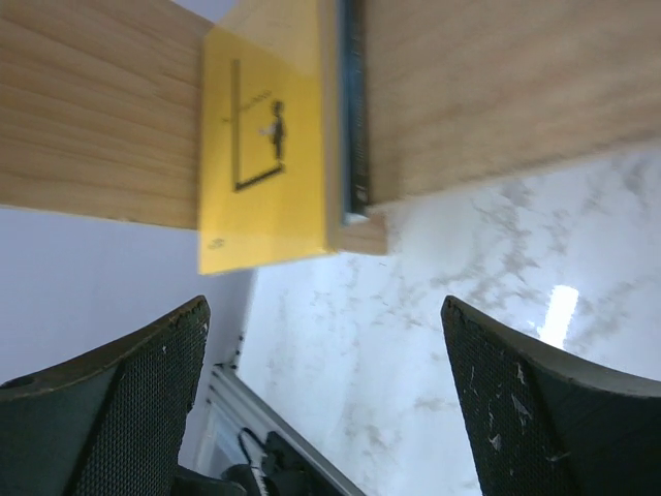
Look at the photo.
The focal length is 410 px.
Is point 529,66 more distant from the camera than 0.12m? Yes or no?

yes

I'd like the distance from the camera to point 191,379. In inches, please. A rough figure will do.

5in.

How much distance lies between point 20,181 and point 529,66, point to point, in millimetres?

Approximately 310mm.

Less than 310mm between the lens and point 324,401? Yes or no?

no

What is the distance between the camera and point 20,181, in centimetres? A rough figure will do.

That's 26cm.

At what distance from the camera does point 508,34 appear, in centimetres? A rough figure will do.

Around 21cm.

